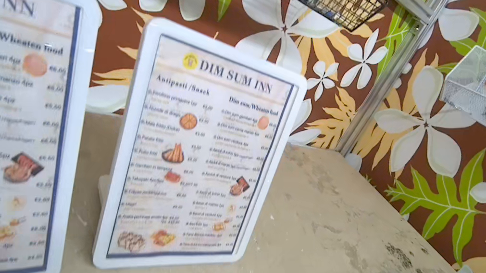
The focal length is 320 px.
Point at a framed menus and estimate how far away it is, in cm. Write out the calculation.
Pixel: (212, 101)
Edge pixels: (176, 264), (228, 45)
Size in pixels = √((228 − 176)² + (264 − 45)²) = 225 px
Actual size ≈ 21.8 cm
Depth = focal length × actual size / size in pixels = 320 × 21.8 / 225 = 31.0 cm
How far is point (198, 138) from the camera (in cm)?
30.1
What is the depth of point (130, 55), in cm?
52.3
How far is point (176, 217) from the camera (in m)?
0.327
